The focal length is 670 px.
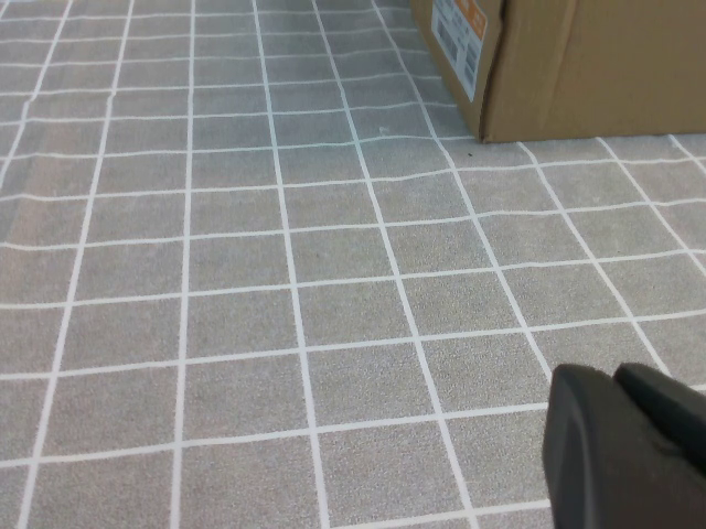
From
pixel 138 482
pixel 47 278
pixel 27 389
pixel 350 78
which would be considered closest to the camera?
pixel 138 482

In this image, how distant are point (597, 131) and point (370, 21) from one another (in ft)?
0.692

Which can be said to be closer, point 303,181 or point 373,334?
point 373,334

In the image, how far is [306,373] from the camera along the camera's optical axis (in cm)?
26.6

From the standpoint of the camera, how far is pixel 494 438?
24.7 cm

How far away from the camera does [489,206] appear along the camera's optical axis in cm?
35.0

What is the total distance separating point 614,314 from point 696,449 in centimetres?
22.7

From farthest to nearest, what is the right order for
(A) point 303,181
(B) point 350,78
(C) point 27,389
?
(B) point 350,78 → (A) point 303,181 → (C) point 27,389

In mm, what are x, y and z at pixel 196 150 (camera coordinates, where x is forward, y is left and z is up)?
(382, 87, 74)

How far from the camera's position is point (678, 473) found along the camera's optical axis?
78 millimetres

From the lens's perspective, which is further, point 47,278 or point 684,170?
point 684,170

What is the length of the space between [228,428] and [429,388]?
78 millimetres

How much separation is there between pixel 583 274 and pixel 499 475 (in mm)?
120

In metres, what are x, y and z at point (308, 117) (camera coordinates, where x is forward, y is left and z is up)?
(0.413, 0.025, 0.100)

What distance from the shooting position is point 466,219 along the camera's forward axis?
342 mm

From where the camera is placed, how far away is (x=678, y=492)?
7.3 cm

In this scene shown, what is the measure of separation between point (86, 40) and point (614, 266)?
1.278 feet

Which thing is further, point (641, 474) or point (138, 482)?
point (138, 482)

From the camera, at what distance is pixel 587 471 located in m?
0.077

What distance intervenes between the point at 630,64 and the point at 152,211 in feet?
0.885

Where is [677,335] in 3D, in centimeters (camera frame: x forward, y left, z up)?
(28.8, -14.0, -2.4)

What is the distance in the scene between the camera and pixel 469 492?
0.230 m

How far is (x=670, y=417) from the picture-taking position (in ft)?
0.297
